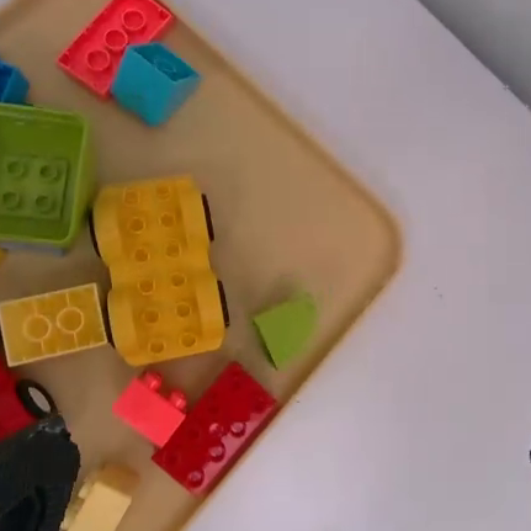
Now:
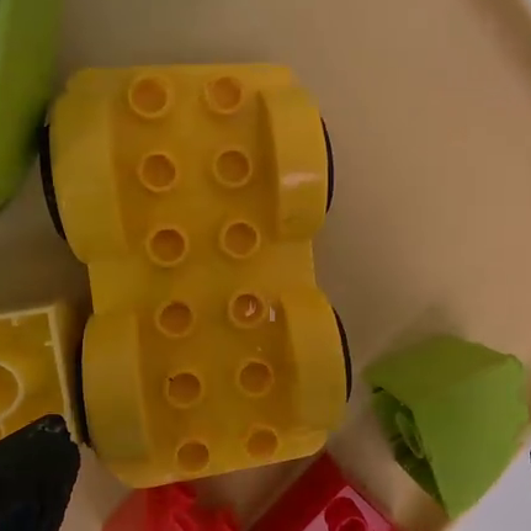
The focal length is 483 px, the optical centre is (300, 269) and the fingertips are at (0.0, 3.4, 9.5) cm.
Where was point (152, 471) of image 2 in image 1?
[140, 356]
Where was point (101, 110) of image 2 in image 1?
[112, 203]
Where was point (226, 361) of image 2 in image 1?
[169, 304]
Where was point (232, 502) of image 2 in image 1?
[183, 387]
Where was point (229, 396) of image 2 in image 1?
[172, 320]
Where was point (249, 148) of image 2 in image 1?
[173, 212]
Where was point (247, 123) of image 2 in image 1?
[171, 203]
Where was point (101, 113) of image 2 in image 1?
[112, 204]
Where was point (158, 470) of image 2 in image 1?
[142, 355]
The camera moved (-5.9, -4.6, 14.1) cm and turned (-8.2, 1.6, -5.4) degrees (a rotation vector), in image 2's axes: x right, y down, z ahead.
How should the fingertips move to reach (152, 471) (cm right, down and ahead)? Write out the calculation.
In image 1: (140, 356)
Lens distortion: small
Without the rotation = (140, 356) rotated by (8.2, -1.6, 5.4) degrees = (123, 271)
Disparity in y = 271 - 471 = -200 px
Pixels from centre = 271 - 269 = 2 px
Depth = (focal length * move down - pixels from centre * move ahead) / disparity = (483 * (-4.6) - 2 * 14.1) / (-200) = (-2221.8 - 28.2) / (-200) = -2250 / (-200) = 11.2 cm
Right of the camera = (x - centre x) * depth / focal length = (152 - 300) * 11.2 / 483 = -3.4 cm
Down from the camera = (y - centre y) * depth / focal length = (471 - 269) * 11.2 / 483 = 4.7 cm
Offset = (right, down, depth) - fingertips = (-3.4, 4.7, 11.2) - (0.0, 3.4, 9.5) = (-3.4, 1.3, 1.7) cm
Between the fingers? no
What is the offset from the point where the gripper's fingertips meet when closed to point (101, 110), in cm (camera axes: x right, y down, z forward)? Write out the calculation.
In image 1: (112, 203)
Lens distortion: small
Without the rotation = (112, 203) rotated by (8.2, -1.6, 5.4) degrees = (100, 110)
Disparity in x = 100 - 101 = -1 px, too small to triangulate
Depth: about 10.0 cm
Right of the camera = (x - centre x) * depth / focal length = (101 - 300) * 10.0 / 483 = -4.1 cm
Down from the camera = (y - centre y) * depth / focal length = (110 - 269) * 10.0 / 483 = -3.3 cm
Offset = (right, down, depth) - fingertips = (-4.1, -3.3, 10.0) - (0.0, 3.4, 9.5) = (-4.1, -6.7, 0.5) cm
Between the fingers? no
